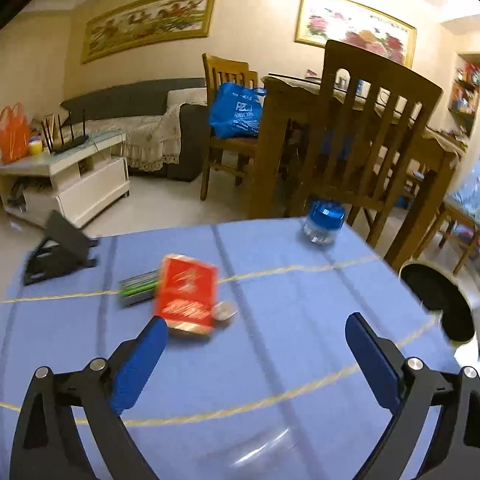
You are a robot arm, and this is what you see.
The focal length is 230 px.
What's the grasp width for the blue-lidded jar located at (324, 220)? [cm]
I'd put it at 5.9 centimeters.
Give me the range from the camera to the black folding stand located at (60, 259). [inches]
About 9.5 inches from the camera.
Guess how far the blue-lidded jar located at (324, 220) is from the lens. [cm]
It's 34.6 centimeters away.
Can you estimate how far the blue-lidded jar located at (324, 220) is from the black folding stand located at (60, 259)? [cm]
Close to 41.6 centimeters.
